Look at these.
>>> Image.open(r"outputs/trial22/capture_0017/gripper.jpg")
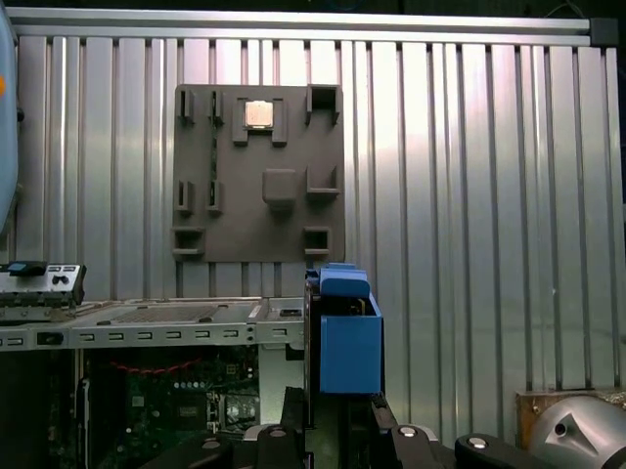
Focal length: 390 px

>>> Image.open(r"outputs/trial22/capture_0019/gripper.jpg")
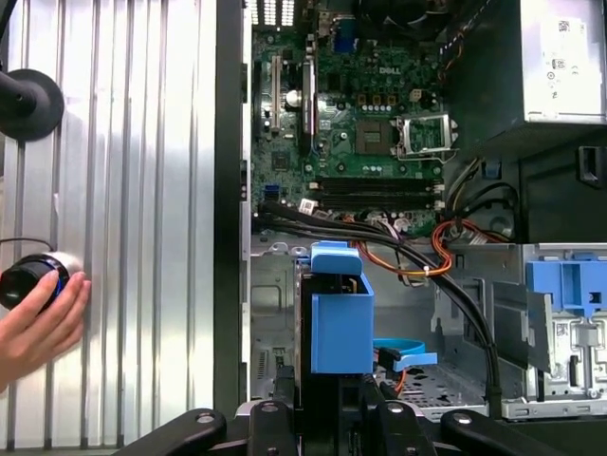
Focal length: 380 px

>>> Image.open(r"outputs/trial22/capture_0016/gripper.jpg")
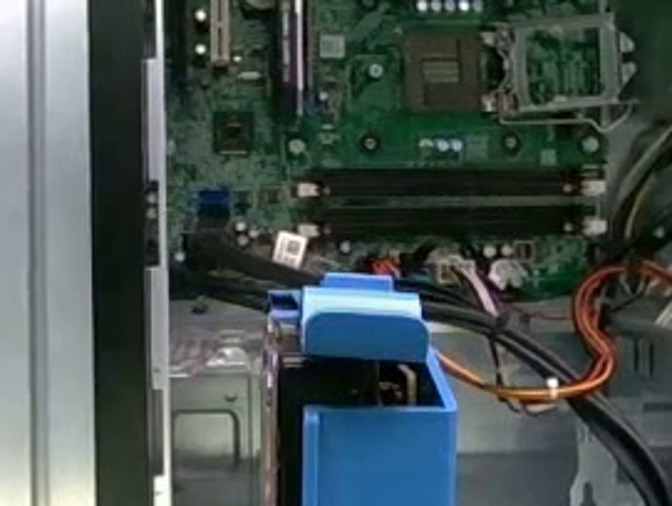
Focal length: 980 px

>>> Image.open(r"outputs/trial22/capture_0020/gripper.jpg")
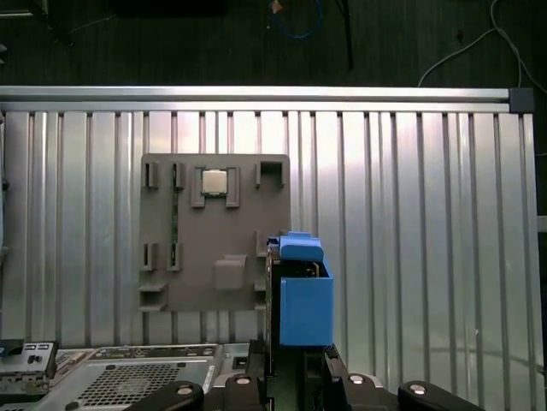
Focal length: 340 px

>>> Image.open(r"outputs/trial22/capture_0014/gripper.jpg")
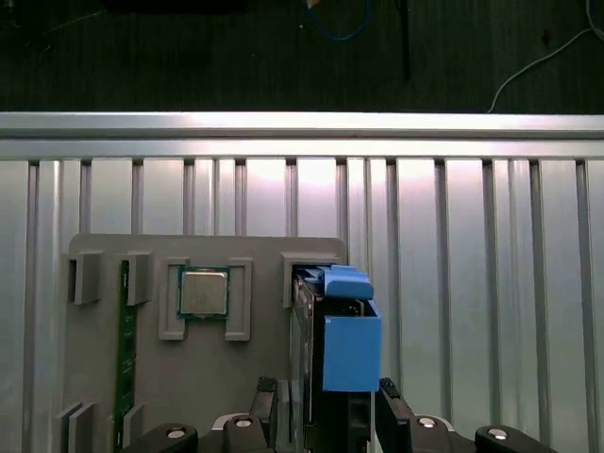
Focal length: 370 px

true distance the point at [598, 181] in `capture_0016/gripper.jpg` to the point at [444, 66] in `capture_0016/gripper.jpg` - 0.10 m
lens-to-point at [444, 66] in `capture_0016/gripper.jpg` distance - 0.52 m
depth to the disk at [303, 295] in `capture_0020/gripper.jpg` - 0.12 m
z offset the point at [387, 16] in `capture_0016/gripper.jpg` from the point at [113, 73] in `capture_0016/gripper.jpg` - 0.17 m
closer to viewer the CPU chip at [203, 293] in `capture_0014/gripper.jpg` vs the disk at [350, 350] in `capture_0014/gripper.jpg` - The disk
